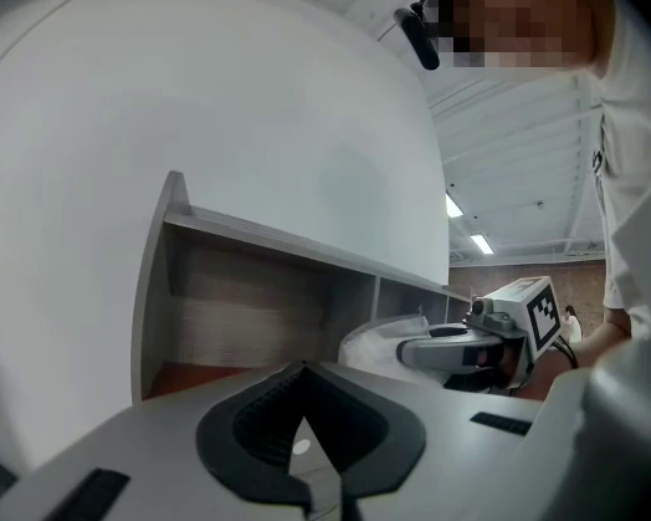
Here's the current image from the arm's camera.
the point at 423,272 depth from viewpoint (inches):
26.1
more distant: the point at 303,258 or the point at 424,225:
point at 424,225
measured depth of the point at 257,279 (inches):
12.9
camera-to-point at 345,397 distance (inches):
2.7
